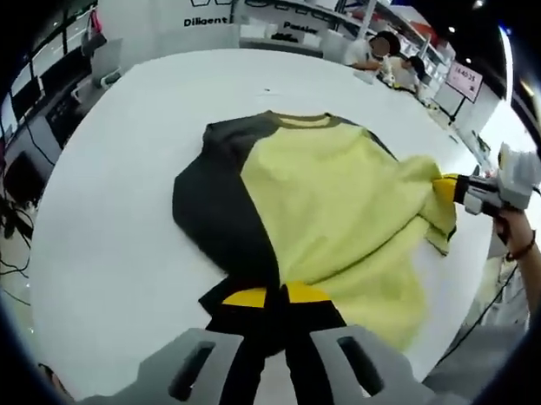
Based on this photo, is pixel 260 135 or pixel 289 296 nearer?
pixel 289 296

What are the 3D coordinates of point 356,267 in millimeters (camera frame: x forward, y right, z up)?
(147, 78, -59)

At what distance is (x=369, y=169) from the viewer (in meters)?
0.244

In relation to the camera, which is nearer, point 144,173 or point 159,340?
point 159,340

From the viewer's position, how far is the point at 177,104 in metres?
0.280

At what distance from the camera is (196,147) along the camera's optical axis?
22.1cm

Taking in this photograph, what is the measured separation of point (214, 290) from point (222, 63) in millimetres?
621

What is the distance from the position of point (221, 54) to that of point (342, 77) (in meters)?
0.503

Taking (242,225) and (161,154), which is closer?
(242,225)

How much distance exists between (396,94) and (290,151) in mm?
1020

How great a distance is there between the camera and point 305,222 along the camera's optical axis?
0.178 m

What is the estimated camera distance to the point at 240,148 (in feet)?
0.714

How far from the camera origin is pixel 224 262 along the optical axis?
130 mm

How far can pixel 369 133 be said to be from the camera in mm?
272

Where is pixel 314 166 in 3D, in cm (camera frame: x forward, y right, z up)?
(22.5, 5.6, 4.5)

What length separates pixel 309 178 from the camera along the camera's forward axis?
8.36 inches

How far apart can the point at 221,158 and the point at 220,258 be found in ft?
0.336

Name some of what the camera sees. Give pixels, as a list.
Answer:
- pink sign (465, 80)
